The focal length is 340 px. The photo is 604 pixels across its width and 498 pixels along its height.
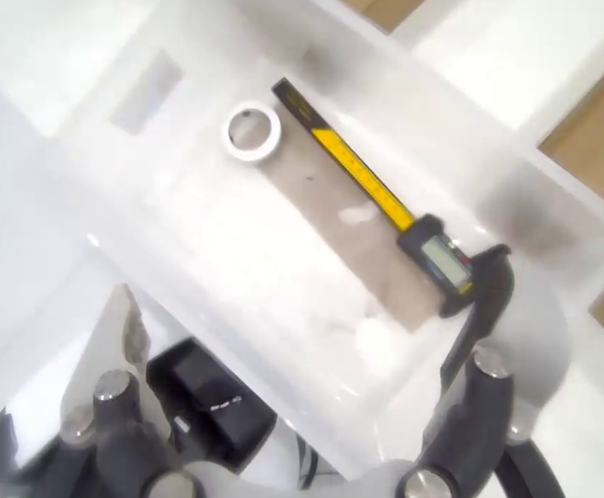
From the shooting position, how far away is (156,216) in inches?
11.83

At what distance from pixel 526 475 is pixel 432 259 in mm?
189

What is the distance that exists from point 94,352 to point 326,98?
0.264m

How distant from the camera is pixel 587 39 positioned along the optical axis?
0.887 ft

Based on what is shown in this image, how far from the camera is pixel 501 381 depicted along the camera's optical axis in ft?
0.241

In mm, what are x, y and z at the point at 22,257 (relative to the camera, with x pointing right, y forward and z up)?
(-263, 316, -8)

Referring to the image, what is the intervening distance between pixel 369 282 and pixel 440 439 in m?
0.206

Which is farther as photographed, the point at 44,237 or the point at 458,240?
the point at 44,237

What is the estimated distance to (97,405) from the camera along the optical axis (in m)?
0.076

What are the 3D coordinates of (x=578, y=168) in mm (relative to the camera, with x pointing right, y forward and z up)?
(219, 259, 64)

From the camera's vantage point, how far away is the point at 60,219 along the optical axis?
1.029 feet

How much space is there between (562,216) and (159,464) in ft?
0.724

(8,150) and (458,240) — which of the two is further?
(8,150)

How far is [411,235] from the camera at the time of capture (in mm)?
255

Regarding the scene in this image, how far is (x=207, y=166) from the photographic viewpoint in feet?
0.982

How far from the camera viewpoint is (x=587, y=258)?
0.180 m

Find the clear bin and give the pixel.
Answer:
(401,48)

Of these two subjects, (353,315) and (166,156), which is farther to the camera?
(166,156)
